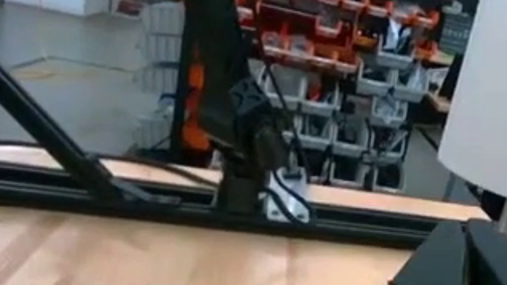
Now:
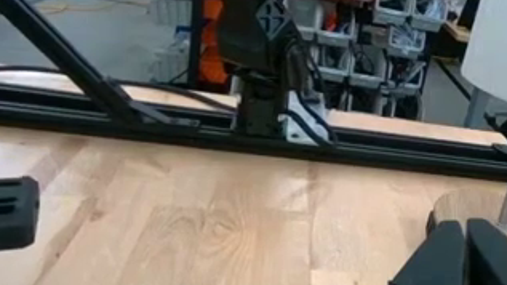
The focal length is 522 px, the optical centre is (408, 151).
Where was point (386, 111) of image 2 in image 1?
[368, 179]
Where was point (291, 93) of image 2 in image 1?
[270, 173]
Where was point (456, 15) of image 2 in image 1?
[437, 86]
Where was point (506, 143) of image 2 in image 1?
[484, 217]
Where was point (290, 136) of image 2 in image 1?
[270, 214]
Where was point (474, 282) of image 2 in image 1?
on the gripper
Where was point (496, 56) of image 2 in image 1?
[470, 143]
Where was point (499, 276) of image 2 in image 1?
on the gripper
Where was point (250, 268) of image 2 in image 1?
out of view
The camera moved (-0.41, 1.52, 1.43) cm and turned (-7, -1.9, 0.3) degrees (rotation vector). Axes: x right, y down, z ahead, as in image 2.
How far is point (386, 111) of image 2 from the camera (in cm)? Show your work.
Same point in image 1: (368, 179)
Lens distortion: small
Without the rotation = (368, 179) rotated by (7, 1.9, -0.3) degrees = (385, 115)
Shift in y = 115 - 111 = 4 px, too small to triangulate
Depth by eye ≈ 234.3 cm
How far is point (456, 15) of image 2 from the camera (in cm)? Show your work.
Same point in image 1: (437, 86)
Lens distortion: small
Without the rotation = (437, 86) rotated by (7, 1.9, -0.3) degrees = (455, 19)
Shift in y = 19 - 15 = 4 px, too small to triangulate
Depth by eye ≈ 231.8 cm
